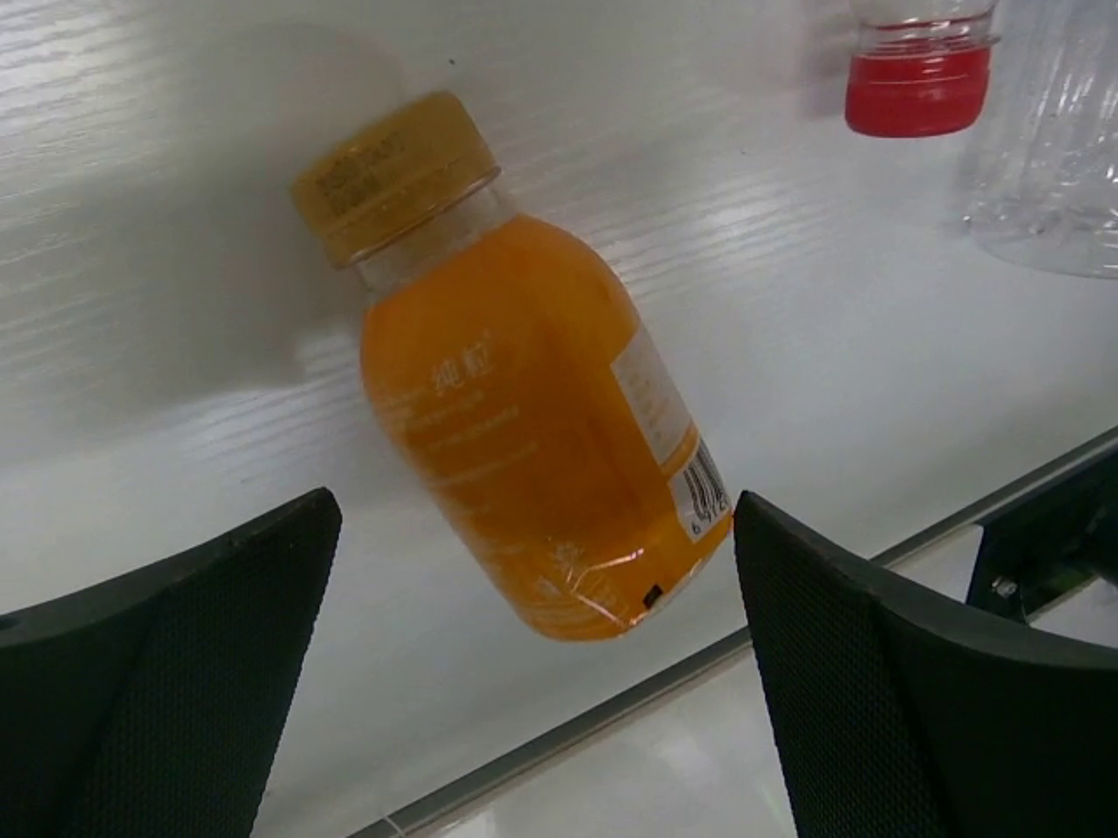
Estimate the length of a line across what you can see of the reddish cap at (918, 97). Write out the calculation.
True size ≈ 1.8 cm
Endpoints: (915, 54), (921, 134)
Apparent size = sqrt((921 - 915)^2 + (134 - 54)^2) = 80 px
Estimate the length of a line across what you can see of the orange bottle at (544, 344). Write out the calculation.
True size ≈ 5.8 cm
Endpoints: (399, 447), (625, 288)
Apparent size = sqrt((625 - 399)^2 + (447 - 288)^2) = 276 px
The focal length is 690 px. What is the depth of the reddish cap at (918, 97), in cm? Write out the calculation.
Distance = focal length * true size / apparent size = 690 * 1.8 / 80 = 15.5 cm
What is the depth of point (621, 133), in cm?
17.5
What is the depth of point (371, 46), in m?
0.14
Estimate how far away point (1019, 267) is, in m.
0.27
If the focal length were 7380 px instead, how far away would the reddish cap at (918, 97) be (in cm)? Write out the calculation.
Distance = focal length * true size / apparent size = 7380 * 1.8 / 80 = 166.1 cm
